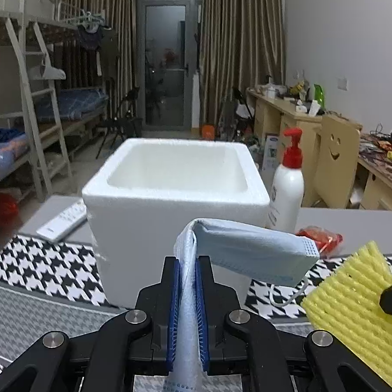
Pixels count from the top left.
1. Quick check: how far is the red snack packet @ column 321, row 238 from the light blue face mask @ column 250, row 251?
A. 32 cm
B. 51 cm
A. 32 cm
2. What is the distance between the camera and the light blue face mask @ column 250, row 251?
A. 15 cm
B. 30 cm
A. 15 cm
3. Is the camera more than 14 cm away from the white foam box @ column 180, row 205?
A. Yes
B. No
A. Yes
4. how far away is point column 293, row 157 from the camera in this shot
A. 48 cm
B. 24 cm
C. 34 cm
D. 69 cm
C. 34 cm
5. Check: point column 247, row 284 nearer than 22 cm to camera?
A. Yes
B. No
B. No
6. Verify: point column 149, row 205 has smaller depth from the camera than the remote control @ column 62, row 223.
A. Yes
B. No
A. Yes
